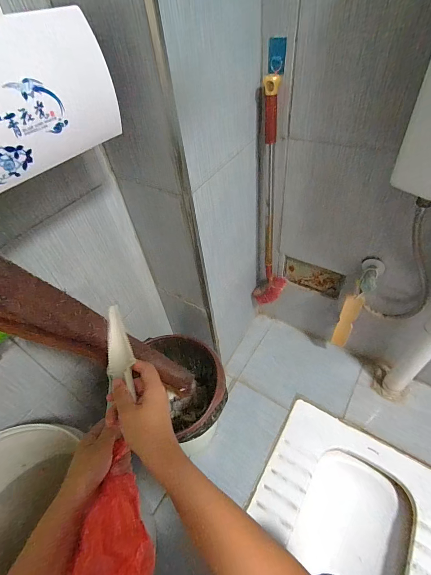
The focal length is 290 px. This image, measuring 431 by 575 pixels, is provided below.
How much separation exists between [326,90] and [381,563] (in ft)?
3.157

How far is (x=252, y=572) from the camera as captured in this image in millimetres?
267

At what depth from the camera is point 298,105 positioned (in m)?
0.530

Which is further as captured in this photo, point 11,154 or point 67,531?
point 67,531

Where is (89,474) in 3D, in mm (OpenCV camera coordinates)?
(-150, 222, 345)

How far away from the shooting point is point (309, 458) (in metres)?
0.730

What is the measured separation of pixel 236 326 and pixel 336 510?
0.514m

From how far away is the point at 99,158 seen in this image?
50.7 cm

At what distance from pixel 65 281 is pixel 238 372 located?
1.882 ft

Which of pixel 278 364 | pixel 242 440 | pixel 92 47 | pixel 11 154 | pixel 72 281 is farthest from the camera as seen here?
pixel 278 364

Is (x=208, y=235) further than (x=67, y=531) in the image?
Yes

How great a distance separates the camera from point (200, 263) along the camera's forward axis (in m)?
0.578

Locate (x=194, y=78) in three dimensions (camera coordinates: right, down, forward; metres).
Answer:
(-0.028, -0.280, 0.390)

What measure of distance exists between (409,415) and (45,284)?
2.961 feet

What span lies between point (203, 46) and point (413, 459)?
94.4 centimetres

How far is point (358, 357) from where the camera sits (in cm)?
89.0

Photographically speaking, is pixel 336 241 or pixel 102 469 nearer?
pixel 102 469

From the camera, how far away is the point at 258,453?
29.53 inches

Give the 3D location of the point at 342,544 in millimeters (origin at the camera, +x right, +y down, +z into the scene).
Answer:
(284, 573, 648)

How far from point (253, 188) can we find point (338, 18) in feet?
1.021

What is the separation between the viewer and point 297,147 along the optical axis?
58.2cm

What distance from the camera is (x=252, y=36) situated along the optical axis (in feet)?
1.529

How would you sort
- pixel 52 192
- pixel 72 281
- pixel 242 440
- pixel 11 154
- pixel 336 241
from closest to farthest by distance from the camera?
pixel 11 154 < pixel 52 192 < pixel 72 281 < pixel 336 241 < pixel 242 440
